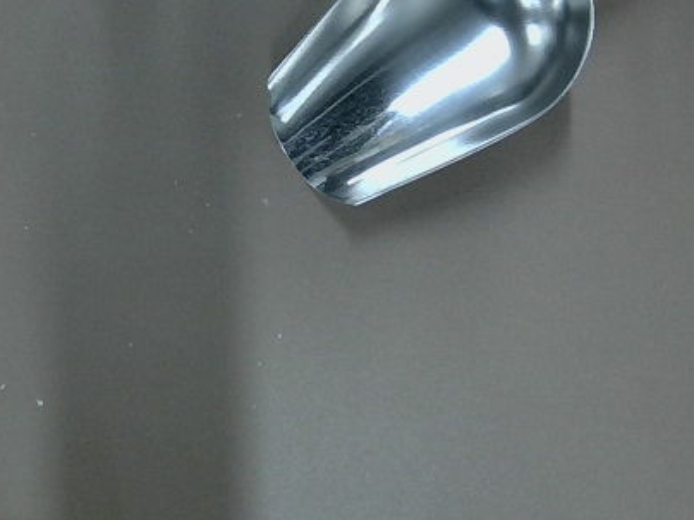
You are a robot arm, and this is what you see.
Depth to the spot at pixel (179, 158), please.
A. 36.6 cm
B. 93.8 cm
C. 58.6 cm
A
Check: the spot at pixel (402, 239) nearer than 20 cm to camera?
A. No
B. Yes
A
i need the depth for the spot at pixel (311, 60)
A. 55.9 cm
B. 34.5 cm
B
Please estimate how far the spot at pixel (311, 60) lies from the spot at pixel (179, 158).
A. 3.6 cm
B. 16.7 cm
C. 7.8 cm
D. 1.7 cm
C
